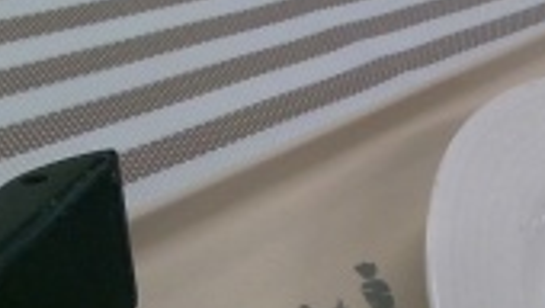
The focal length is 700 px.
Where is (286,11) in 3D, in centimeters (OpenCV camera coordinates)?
(0.7, -5.7, 28.2)

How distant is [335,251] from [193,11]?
118 millimetres

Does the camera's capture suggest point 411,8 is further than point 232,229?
Yes

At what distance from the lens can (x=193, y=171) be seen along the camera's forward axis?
8.35 inches

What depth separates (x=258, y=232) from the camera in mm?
196

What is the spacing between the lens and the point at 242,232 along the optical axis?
0.195 metres

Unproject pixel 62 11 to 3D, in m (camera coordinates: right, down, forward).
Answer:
(-0.069, -0.048, 0.253)

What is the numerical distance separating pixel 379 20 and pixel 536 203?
0.127 m

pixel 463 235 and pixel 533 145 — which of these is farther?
pixel 533 145

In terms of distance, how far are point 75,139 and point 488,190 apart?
0.119 m

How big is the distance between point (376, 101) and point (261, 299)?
0.330 ft

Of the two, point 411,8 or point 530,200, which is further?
point 411,8

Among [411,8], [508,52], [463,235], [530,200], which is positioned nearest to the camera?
[463,235]

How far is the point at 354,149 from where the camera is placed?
0.740 ft

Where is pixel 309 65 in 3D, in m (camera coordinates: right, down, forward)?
(0.014, -0.033, 0.260)

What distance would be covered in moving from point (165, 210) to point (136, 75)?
0.068m

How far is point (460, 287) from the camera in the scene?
152mm

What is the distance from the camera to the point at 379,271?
195 millimetres

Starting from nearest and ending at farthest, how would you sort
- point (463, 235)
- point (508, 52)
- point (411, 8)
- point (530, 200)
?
1. point (463, 235)
2. point (530, 200)
3. point (508, 52)
4. point (411, 8)

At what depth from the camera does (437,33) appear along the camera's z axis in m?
0.296

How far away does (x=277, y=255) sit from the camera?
0.192 metres

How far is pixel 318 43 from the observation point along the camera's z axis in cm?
27.2

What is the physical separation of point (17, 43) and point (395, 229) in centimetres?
13.3
